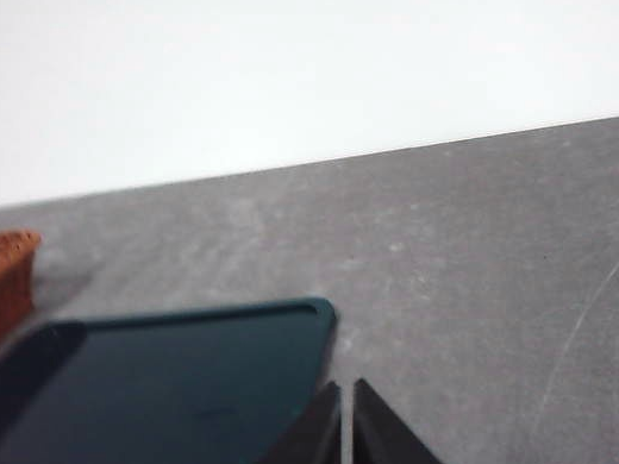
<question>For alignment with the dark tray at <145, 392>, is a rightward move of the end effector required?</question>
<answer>No</answer>
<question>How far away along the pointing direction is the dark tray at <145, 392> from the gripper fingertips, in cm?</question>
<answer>19.9 cm from the fingertips.</answer>
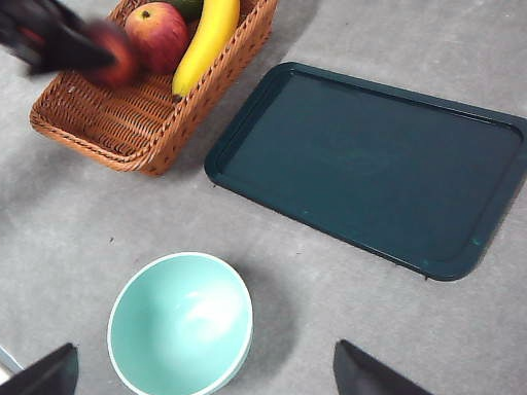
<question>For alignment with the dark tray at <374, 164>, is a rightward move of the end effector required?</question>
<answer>Yes</answer>
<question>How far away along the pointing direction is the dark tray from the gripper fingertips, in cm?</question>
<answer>31.1 cm from the fingertips.</answer>
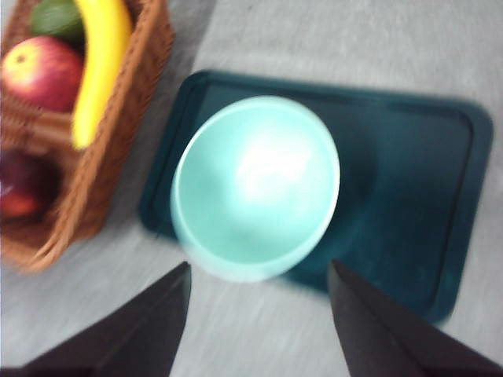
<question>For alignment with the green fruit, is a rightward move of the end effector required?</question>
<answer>No</answer>
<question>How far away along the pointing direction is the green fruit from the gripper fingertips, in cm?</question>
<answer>27.7 cm from the fingertips.</answer>
